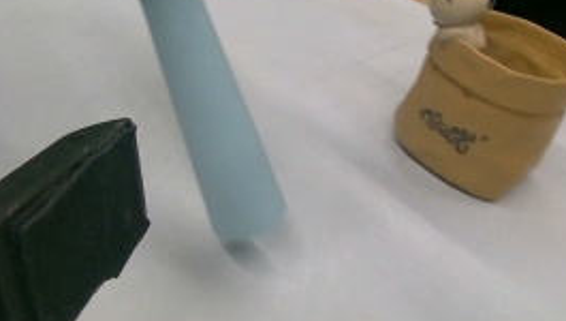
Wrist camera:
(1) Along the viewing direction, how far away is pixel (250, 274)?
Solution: Approximately 199 mm
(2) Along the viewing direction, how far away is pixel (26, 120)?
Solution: Approximately 264 mm
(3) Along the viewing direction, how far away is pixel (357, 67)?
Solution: Approximately 339 mm
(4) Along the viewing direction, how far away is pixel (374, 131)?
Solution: Approximately 280 mm
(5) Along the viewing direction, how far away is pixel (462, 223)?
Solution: Approximately 228 mm
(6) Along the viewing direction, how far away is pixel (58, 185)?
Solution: Approximately 68 mm
